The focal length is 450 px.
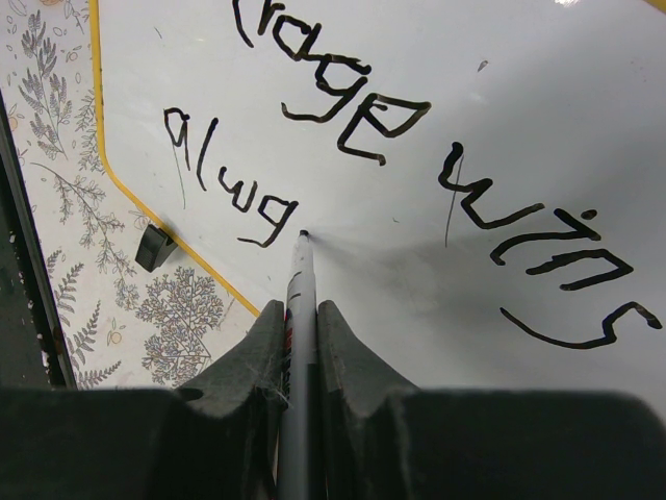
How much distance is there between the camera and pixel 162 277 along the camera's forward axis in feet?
0.952

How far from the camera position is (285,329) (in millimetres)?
129

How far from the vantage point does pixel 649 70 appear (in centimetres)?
10.1

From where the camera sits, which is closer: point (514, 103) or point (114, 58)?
point (514, 103)

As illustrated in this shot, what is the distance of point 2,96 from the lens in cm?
31.2

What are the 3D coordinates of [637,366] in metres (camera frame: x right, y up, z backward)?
(0.090, -0.035, -0.139)

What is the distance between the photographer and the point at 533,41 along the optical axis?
0.361 feet

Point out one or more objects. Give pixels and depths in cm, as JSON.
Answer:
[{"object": "writing", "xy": [380, 115], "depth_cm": 14.3}]

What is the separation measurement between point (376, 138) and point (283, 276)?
0.096m

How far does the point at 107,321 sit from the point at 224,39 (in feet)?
0.699

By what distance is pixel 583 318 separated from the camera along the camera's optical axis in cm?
14.1

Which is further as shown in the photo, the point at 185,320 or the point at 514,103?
the point at 185,320

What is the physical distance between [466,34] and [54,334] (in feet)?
1.019

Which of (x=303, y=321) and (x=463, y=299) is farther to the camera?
(x=463, y=299)

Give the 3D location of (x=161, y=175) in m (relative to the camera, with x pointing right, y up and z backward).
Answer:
(-0.092, 0.040, -0.236)

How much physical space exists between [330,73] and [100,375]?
256 mm

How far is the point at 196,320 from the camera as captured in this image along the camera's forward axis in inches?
11.25

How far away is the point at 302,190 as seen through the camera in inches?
7.11
